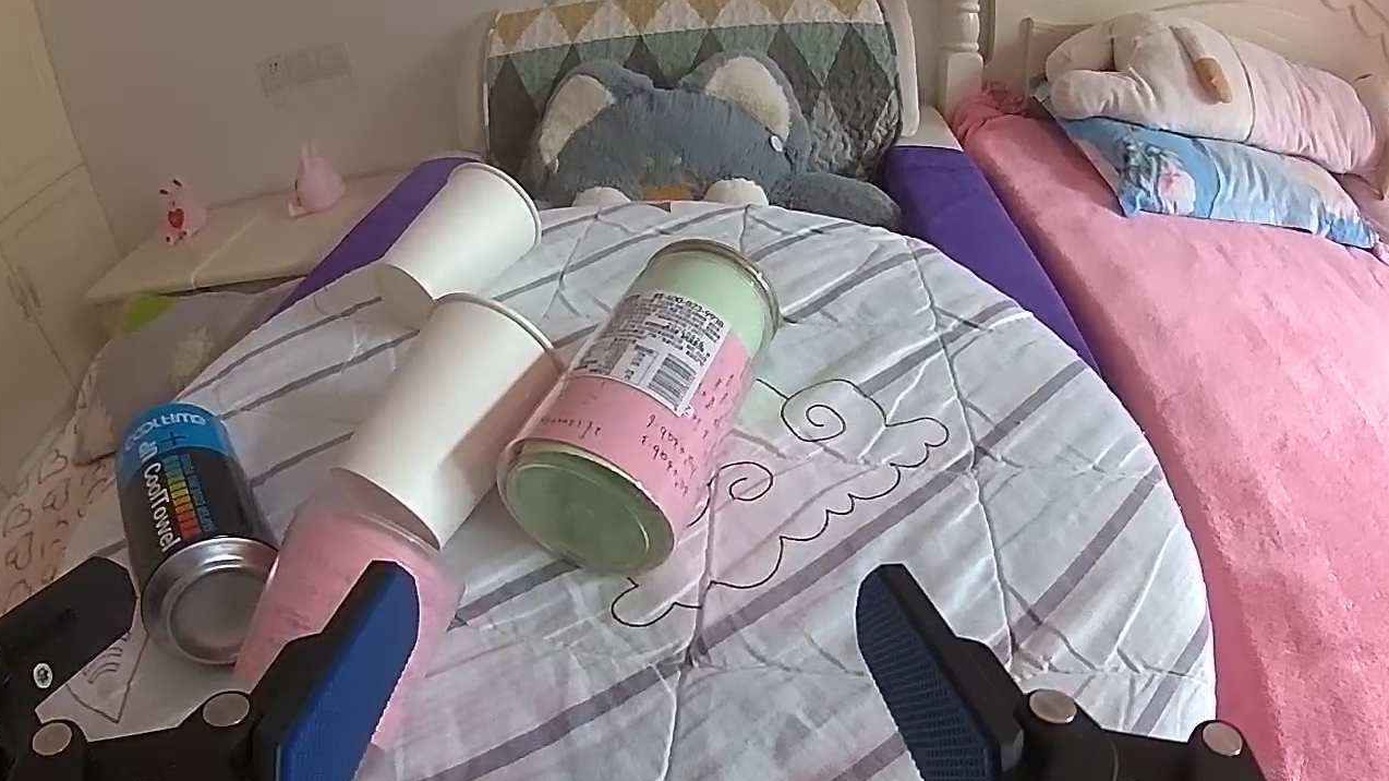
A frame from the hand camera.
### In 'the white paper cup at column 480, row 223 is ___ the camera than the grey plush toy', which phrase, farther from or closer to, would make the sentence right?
closer to

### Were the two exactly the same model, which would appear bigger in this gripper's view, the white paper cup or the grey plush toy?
the white paper cup

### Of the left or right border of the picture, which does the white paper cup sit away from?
right

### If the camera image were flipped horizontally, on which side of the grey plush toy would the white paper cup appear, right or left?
right

